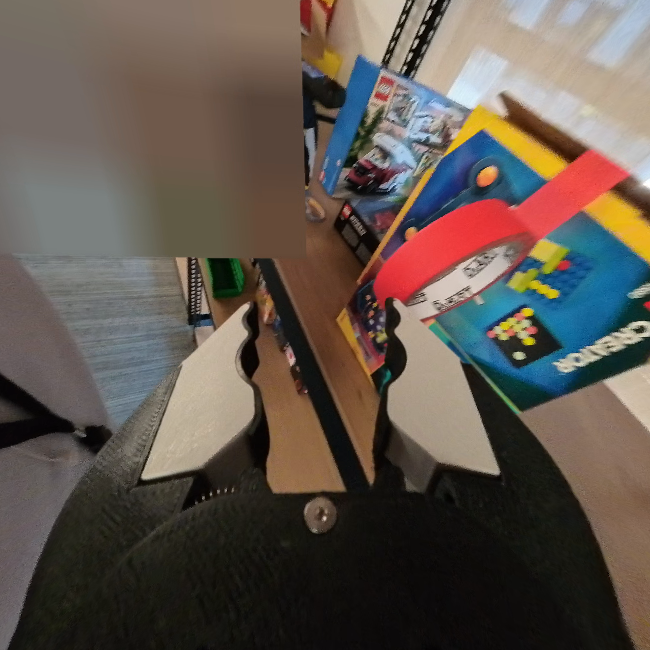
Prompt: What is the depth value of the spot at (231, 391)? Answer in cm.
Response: 8.1 centimetres, roughly.

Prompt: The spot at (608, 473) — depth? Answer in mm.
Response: The camera is 404 millimetres from the spot at (608, 473).

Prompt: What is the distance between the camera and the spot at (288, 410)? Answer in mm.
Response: 820 millimetres from the camera.

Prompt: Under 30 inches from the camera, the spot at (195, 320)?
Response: No

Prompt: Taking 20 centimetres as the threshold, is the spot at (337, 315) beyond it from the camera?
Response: Yes

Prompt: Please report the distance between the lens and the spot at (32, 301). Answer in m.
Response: About 0.211 metres.

